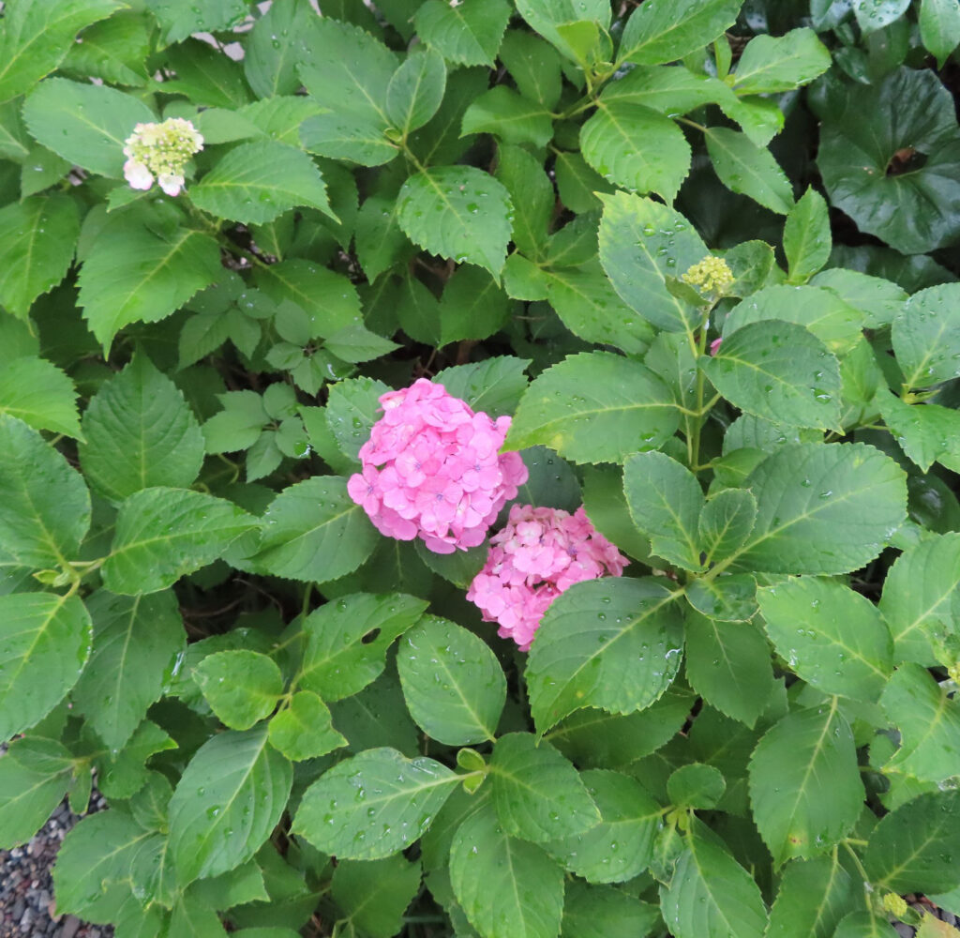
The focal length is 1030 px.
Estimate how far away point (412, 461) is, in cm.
79.6
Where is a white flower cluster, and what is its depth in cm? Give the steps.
Location: (160, 154)
Edges: (127, 181), (193, 126)
Span in the image = sqrt((193 - 127)^2 + (181 - 126)^2) = 86 px
True span ≈ 7.0 cm
Depth = focal length * true span / span in the image = 1030 * 7.0 / 86 = 83.8 cm
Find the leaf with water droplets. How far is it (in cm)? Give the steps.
Location: (373, 804)
Edges: (292, 830), (456, 777)
Span in the image = sqrt((456 - 292)^2 + (830 - 777)^2) = 172 px
True span ≈ 13.2 cm
Depth = focal length * true span / span in the image = 1030 * 13.2 / 172 = 79.0 cm
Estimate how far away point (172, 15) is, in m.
0.928
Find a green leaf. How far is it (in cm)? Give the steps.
Location: (594, 409)
Edges: (516, 415), (673, 405)
Span in the image = sqrt((673 - 516)^2 + (415 - 405)^2) = 157 px
True span ≈ 11.8 cm
Depth = focal length * true span / span in the image = 1030 * 11.8 / 157 = 77.4 cm
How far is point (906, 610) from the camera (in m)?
0.783
